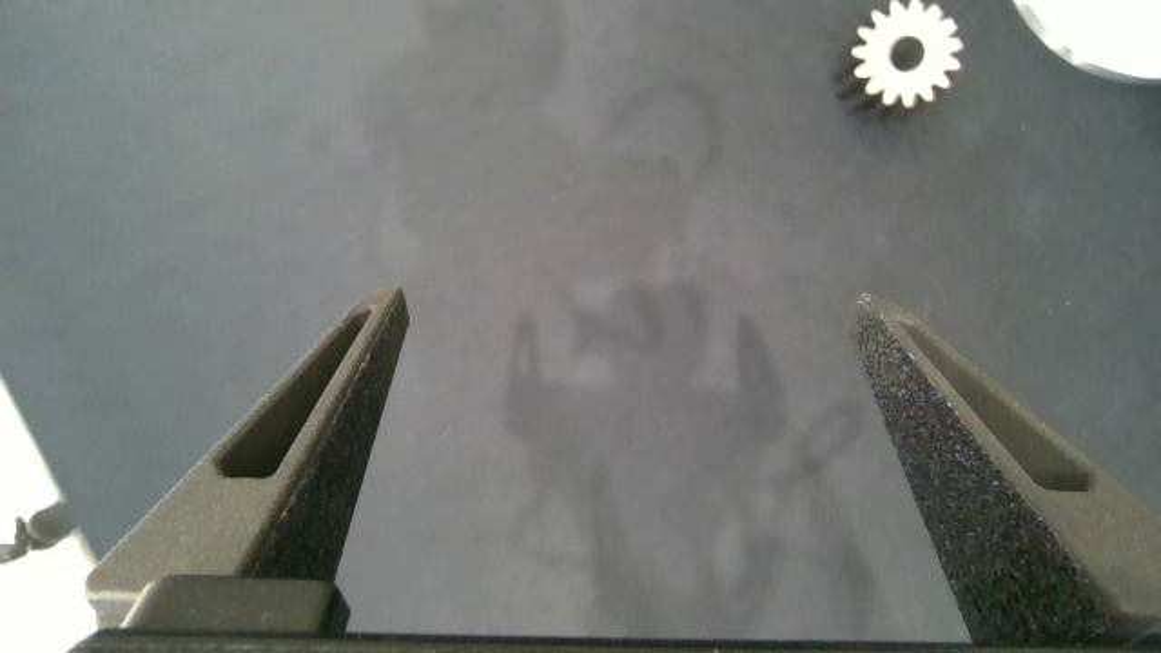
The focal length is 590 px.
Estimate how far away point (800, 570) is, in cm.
28.6
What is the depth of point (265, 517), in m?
0.071
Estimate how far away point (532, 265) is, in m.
0.282
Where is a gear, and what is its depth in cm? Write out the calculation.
Position in the image: (904, 53)
Edges: (853, 54), (955, 54)
Size in pixels = 955 - 853 = 102 px
Real size ≈ 4.1 cm
Depth = focal length × real size / size in pixels = 590 × 4.1 / 102 = 23.7 cm
